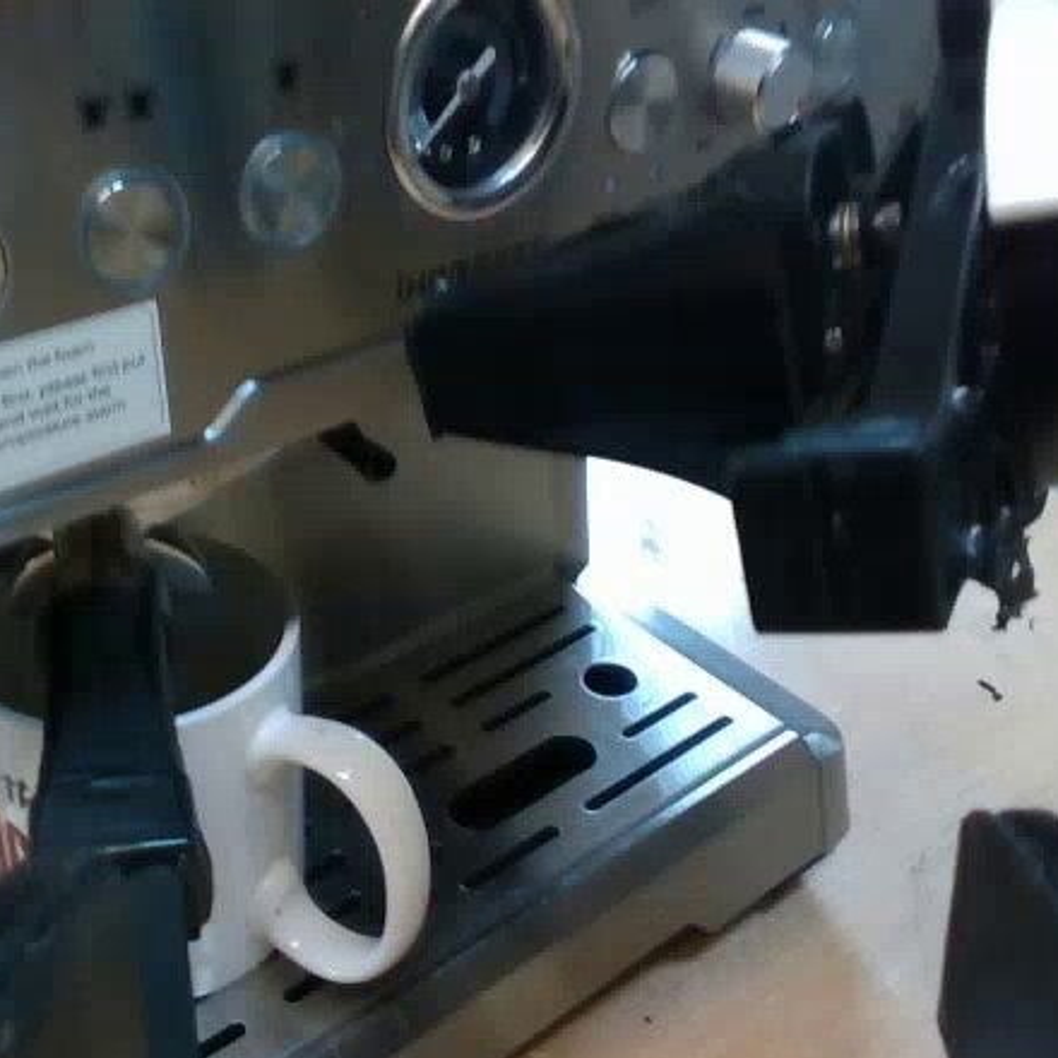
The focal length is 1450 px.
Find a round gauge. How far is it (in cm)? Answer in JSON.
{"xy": [484, 66], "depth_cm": 26.3}
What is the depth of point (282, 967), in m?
0.38
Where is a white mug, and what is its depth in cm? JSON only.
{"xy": [244, 732], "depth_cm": 33.2}
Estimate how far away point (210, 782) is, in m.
0.33
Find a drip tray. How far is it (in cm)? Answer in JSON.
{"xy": [616, 782], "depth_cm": 44.8}
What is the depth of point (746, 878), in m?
0.46
